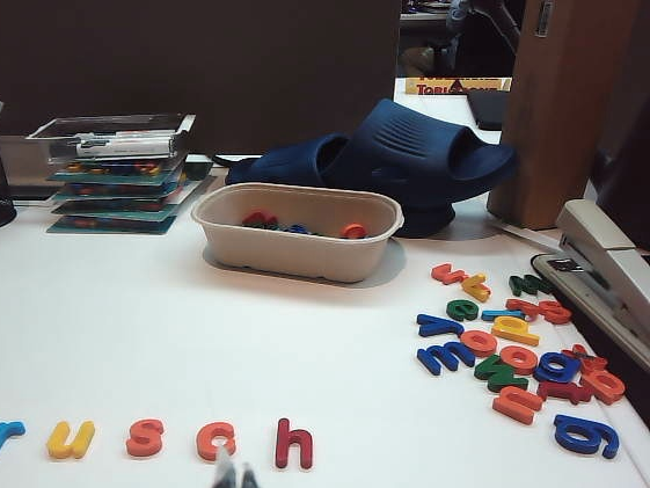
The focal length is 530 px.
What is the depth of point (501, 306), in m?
0.423
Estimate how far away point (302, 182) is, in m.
0.555
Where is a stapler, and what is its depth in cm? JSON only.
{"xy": [604, 262], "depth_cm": 39.2}
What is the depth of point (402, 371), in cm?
35.5
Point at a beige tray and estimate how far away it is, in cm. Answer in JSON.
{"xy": [296, 249], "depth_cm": 44.4}
